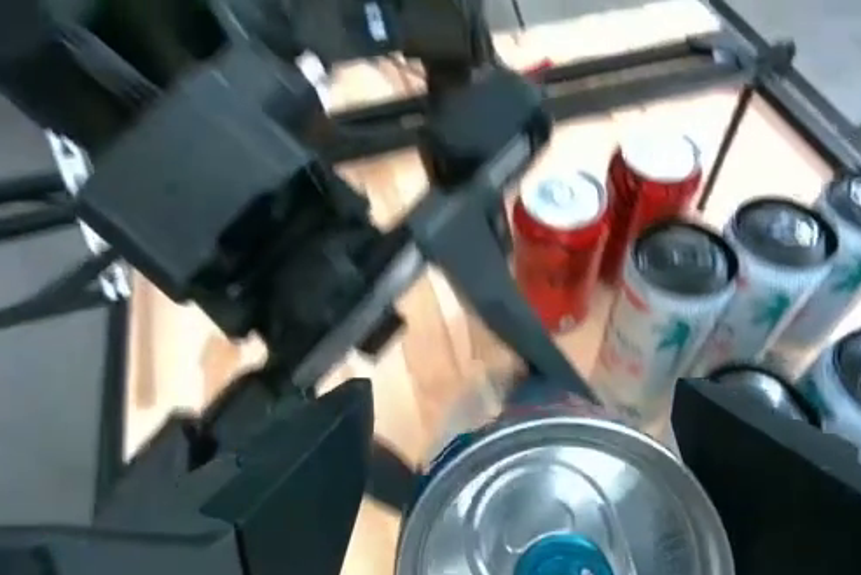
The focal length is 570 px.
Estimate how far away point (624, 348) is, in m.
0.329
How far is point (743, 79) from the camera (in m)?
0.679
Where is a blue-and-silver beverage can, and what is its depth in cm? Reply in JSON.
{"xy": [564, 535], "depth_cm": 7.8}
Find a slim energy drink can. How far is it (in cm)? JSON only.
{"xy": [681, 263], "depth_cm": 29.0}
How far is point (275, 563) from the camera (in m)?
0.068
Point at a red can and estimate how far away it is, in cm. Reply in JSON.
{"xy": [561, 219], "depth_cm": 35.0}
